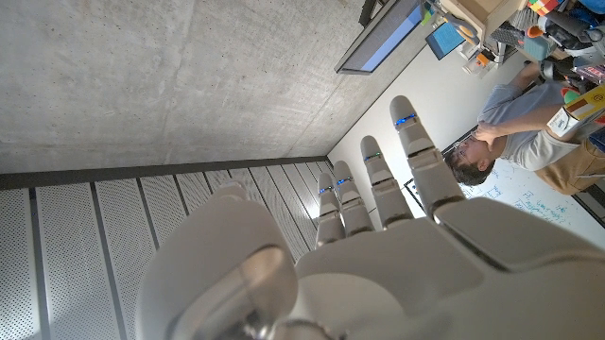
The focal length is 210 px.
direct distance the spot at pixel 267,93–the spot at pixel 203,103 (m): 0.41
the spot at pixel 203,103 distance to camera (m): 1.21
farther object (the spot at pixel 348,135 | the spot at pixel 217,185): spot at pixel 348,135
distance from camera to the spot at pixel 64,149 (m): 1.00
